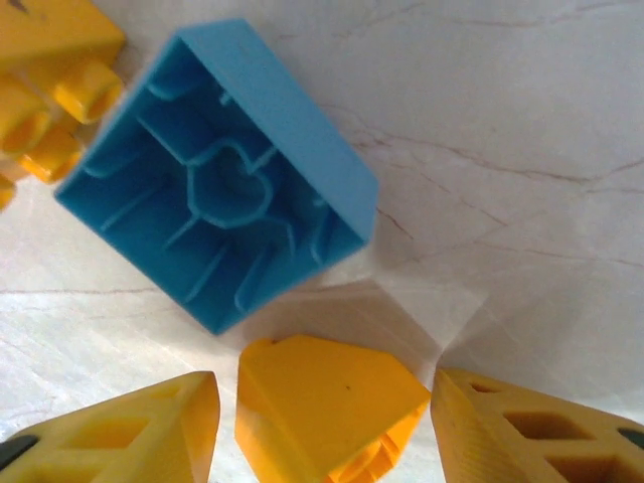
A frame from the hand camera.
| the yellow brick at (322, 408) depth value | 3.0 inches |
| camera proximity the point at (487, 196) vs the point at (364, 318) | the point at (487, 196) |
| the yellow brick at (322, 408) ↔ the upturned blue brick at (216, 177) distance | 1.9 inches |
| the point at (407, 87) depth value | 2.4 inches |
| depth of the upturned blue brick at (216, 177) | 2.5 inches |
| 3D dist the point at (320, 447) to the point at (487, 196) | 2.1 inches |
| point-to-point distance the point at (411, 239)–the point at (481, 265) | 0.6 inches |
| the point at (411, 239) camera distance | 2.9 inches |
